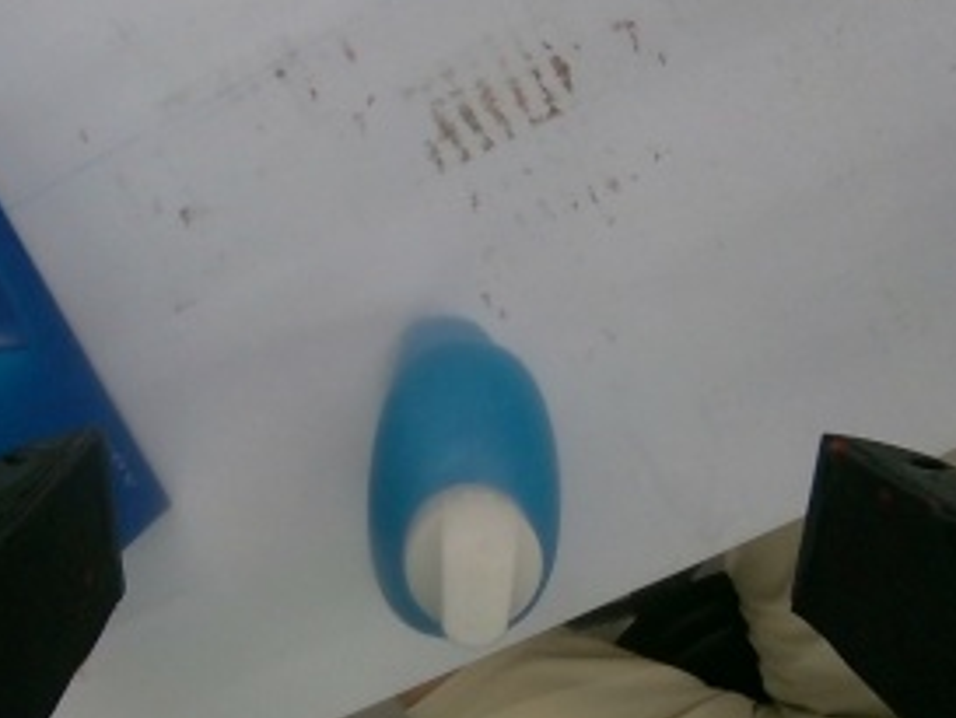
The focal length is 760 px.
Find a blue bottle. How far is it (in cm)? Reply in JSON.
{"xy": [463, 481], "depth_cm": 19.3}
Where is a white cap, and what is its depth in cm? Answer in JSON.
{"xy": [474, 551], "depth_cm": 17.3}
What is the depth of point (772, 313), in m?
0.36
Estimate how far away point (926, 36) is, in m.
0.34
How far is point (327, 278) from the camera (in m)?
0.36
